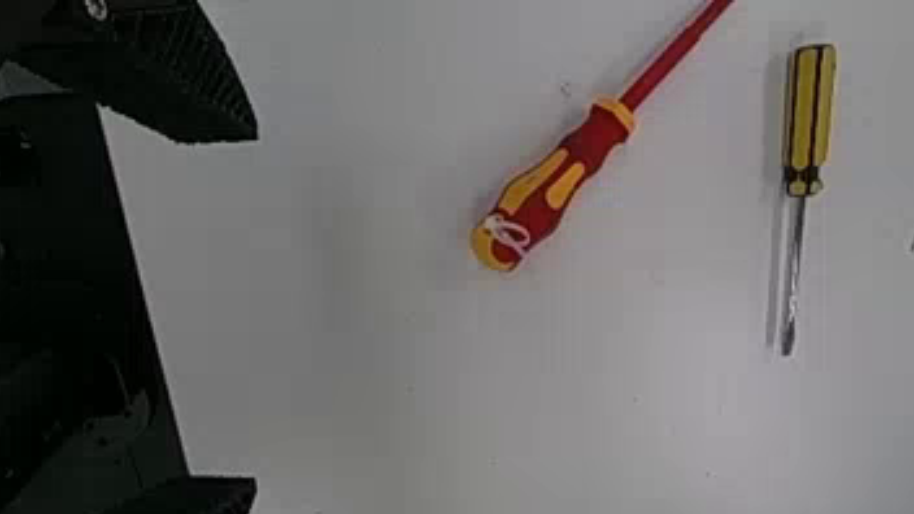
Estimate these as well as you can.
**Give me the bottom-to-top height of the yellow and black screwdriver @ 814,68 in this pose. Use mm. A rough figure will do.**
20 millimeters

